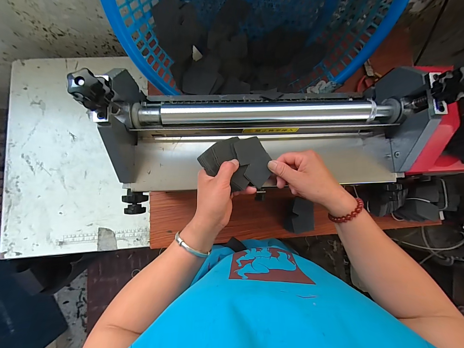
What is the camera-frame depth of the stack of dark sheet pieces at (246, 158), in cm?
34.1
